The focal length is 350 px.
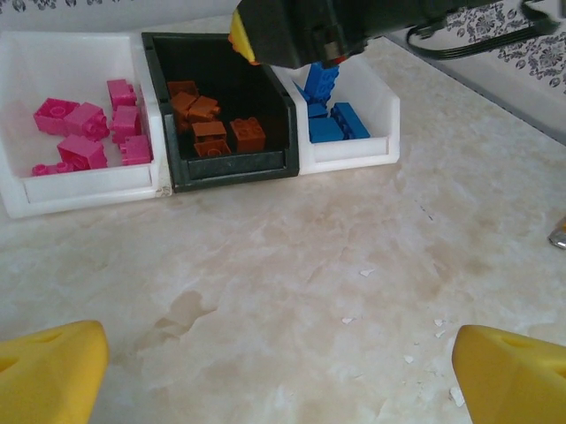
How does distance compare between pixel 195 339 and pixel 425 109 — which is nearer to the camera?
pixel 195 339

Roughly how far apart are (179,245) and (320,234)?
5.11 inches

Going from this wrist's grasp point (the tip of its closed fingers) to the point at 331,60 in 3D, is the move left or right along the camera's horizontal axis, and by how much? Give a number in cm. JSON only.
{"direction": "right", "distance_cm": 3.3}

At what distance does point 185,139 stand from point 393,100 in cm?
22.3

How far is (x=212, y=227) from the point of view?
1.037 feet

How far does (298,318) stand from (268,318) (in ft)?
0.079

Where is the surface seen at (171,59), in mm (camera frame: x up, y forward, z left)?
(170, 378, 116)

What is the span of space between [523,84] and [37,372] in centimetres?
74.0

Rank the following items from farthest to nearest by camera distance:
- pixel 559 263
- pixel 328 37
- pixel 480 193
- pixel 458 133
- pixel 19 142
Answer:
pixel 458 133 > pixel 480 193 > pixel 559 263 > pixel 19 142 > pixel 328 37

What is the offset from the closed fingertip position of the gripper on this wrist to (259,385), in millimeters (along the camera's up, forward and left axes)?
(-84, 146, 13)

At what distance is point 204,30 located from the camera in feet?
1.804

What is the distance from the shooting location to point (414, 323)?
0.290m

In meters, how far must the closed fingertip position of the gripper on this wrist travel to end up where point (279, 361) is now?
0.174

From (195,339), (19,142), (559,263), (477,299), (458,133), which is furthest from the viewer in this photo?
(458,133)

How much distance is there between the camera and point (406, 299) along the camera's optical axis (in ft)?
0.996

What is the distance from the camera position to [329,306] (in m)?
0.287

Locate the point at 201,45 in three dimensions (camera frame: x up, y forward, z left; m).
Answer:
(0.186, 0.380, 0.083)

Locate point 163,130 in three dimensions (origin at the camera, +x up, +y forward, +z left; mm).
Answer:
(70, 285, 94)

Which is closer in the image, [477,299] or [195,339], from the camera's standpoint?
[195,339]

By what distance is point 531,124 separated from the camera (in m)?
0.603

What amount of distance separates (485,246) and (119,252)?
13.95 inches

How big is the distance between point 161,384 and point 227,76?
0.338m

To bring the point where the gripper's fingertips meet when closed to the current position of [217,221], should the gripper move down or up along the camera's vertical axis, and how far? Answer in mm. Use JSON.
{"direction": "up", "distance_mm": 28}

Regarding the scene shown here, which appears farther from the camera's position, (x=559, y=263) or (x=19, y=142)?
(x=559, y=263)

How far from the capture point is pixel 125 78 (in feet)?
1.232

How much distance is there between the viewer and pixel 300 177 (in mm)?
377

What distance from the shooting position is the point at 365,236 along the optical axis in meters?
0.341
